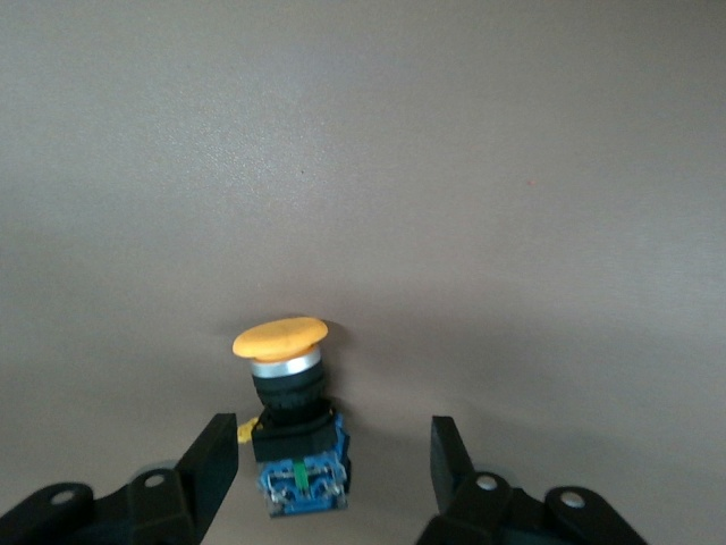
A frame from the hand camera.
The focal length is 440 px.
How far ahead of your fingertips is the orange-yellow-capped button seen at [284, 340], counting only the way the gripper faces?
12 millimetres
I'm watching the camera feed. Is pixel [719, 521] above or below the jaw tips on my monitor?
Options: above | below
below
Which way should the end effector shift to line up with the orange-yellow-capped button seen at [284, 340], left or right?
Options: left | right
left
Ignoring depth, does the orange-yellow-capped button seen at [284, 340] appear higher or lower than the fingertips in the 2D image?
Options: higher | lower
higher
